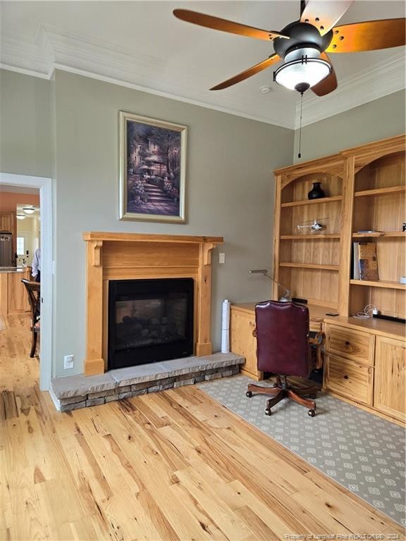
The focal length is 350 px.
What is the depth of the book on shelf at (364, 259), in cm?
349.6
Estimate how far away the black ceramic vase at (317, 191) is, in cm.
405.9
